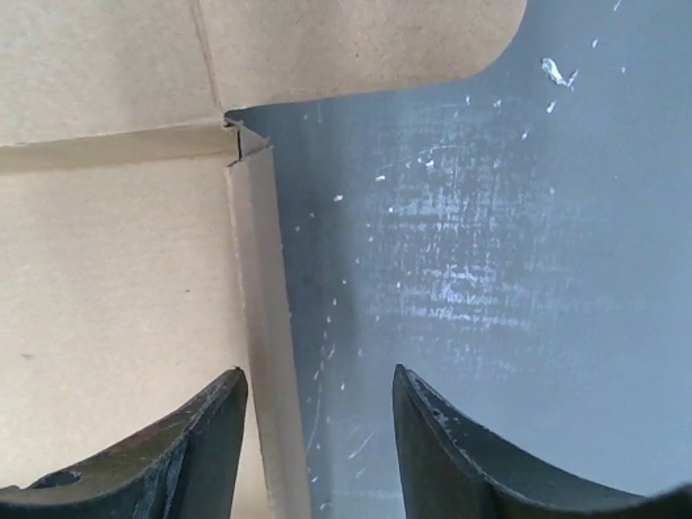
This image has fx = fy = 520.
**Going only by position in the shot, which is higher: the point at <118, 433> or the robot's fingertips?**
The robot's fingertips

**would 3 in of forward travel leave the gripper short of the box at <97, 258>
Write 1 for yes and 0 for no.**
0

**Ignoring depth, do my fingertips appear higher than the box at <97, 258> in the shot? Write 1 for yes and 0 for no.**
0

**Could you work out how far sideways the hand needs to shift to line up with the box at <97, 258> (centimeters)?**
Left: 8.0 cm

